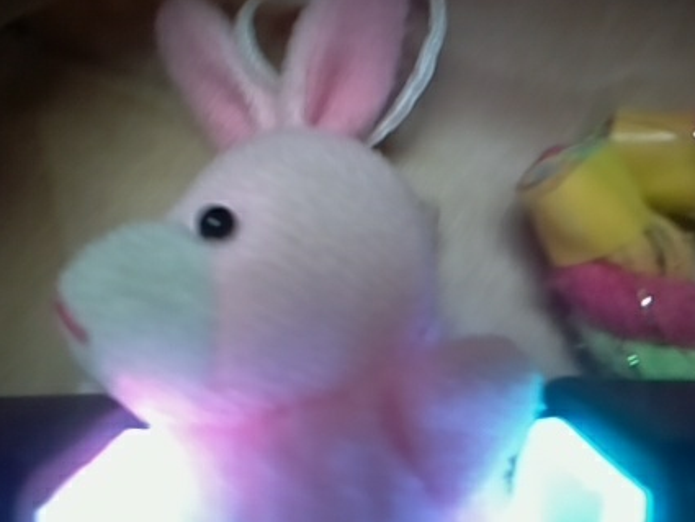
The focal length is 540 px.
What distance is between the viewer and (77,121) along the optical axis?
8.1 centimetres

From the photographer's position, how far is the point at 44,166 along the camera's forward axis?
0.268 feet

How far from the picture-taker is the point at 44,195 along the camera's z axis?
0.08 m

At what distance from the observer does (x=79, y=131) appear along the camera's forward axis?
0.267 ft
